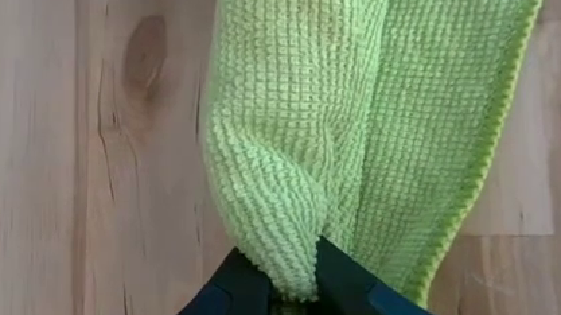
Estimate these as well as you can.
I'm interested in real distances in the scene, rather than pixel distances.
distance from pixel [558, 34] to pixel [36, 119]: 15.5 cm
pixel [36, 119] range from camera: 14.7 cm
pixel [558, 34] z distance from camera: 10.6 cm
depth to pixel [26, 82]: 15.0 cm
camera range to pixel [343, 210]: 10.3 cm
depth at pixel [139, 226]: 13.0 cm
